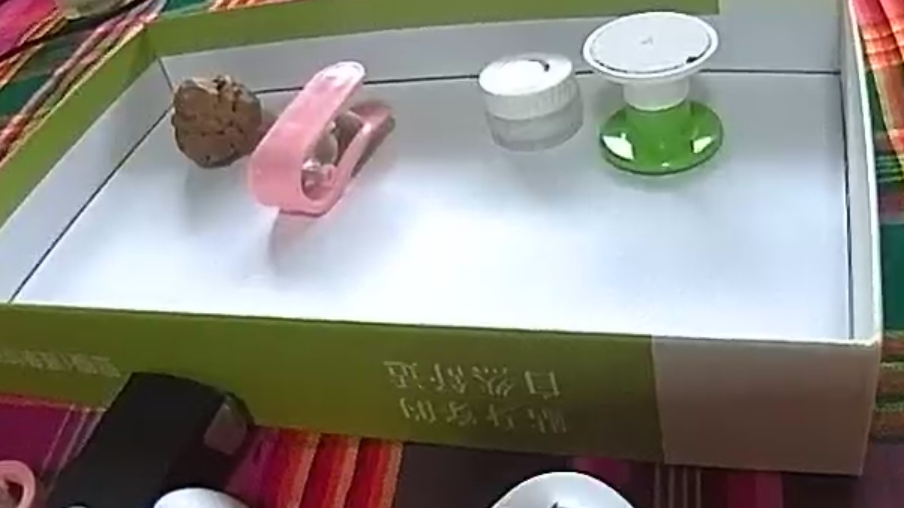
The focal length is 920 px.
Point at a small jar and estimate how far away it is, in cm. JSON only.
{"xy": [531, 96], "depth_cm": 24.1}
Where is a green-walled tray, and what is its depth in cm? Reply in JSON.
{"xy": [416, 381], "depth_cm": 16.9}
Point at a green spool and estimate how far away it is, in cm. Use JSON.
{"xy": [655, 89], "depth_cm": 22.4}
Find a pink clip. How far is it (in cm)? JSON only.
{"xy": [318, 141], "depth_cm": 24.0}
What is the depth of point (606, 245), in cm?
22.2
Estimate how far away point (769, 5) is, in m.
0.248
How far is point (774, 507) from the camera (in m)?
0.164
